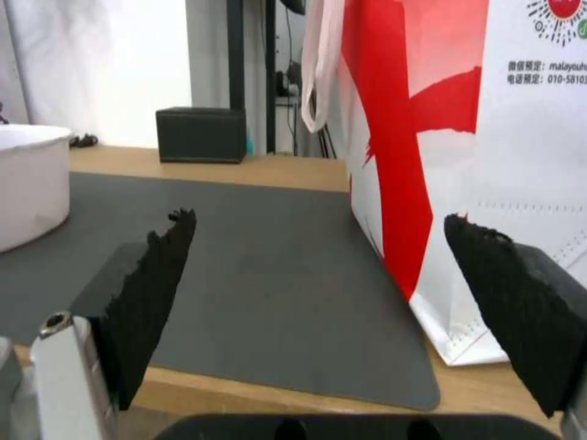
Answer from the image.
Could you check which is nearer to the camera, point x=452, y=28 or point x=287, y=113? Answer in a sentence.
Of point x=452, y=28 and point x=287, y=113, the shallower in depth is point x=452, y=28.

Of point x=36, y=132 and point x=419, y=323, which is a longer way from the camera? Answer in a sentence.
Measured from the camera, the farther of point x=36, y=132 and point x=419, y=323 is point x=36, y=132.

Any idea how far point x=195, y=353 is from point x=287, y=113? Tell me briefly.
Straight-line distance, point x=195, y=353 to point x=287, y=113: 73.4 inches.

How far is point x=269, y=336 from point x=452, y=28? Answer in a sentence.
A string stretched from point x=269, y=336 to point x=452, y=28 would measure 8.4 inches.

